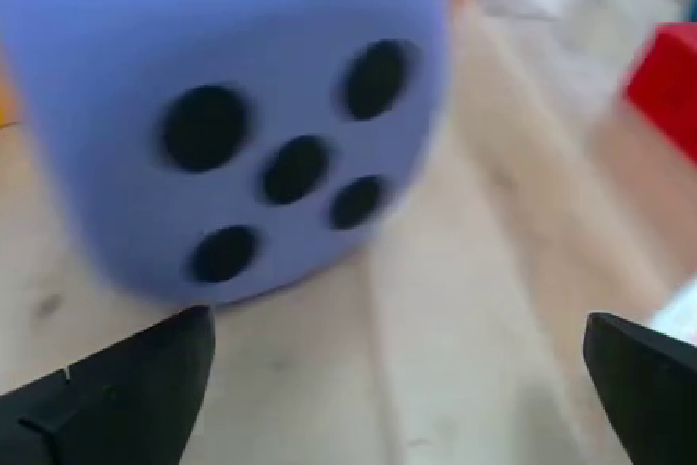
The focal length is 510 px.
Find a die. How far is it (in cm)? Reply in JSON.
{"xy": [231, 82], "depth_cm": 7.4}
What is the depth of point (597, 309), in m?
0.140
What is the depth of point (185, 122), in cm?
7.5
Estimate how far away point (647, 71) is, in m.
0.204
